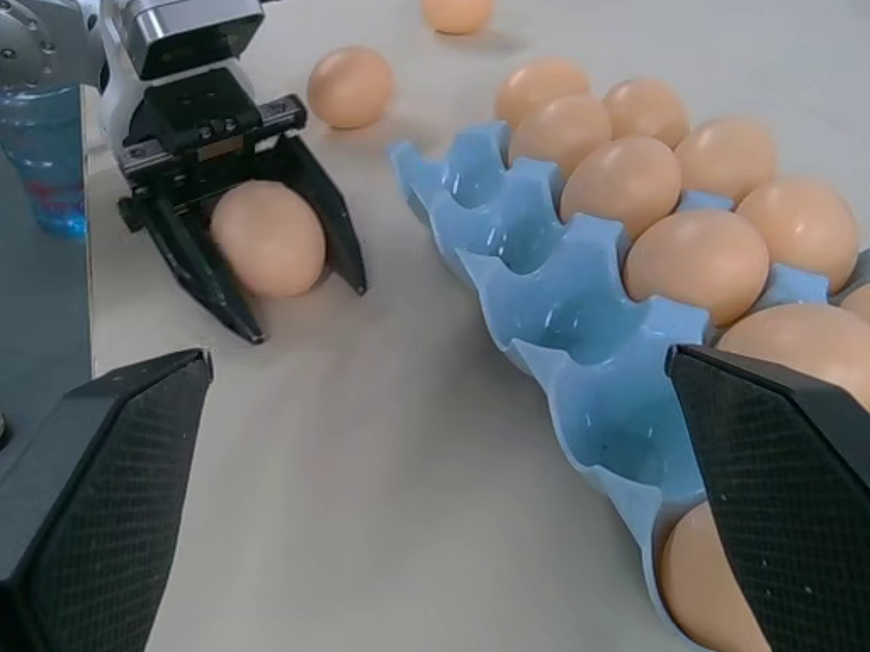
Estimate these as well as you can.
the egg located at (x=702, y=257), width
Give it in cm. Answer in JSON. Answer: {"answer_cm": 4.0}
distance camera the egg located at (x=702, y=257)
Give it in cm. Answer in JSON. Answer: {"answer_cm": 20.6}
